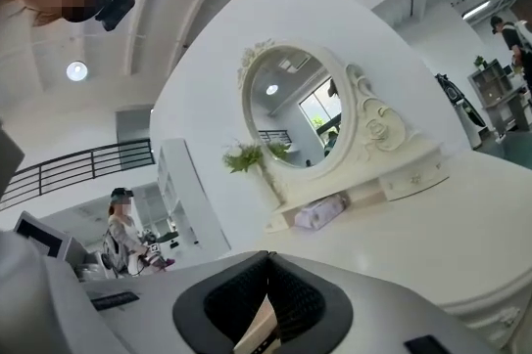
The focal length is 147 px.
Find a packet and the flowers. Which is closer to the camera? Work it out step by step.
Packet: pixel (320, 213), depth ≈ 42.7 cm
Flowers: pixel (245, 158), depth ≈ 63.3 cm
Depths: 42.7 < 63.3
Closer to the camera: packet
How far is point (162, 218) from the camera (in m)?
3.007
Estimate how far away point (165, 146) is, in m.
1.295
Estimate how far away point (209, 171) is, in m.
1.183
